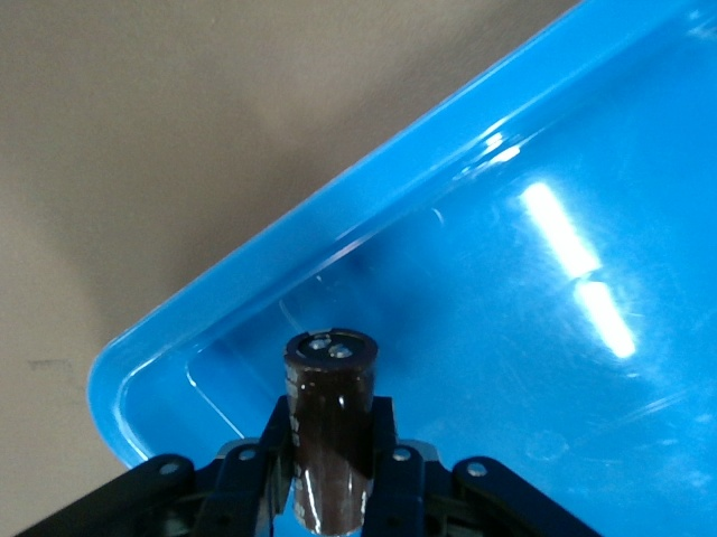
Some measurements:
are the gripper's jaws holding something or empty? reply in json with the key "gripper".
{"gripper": "holding something"}
Where along the depth axis is pixel [219, 265], counting from the camera?
I'd say 4.8 inches.
Quick one: depth of the dark brown capacitor near [329, 425]?
The dark brown capacitor near [329, 425] sits about 4.9 inches away.
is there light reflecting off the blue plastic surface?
yes, there are bright white reflections on it.
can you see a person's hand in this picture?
no, no hand in view
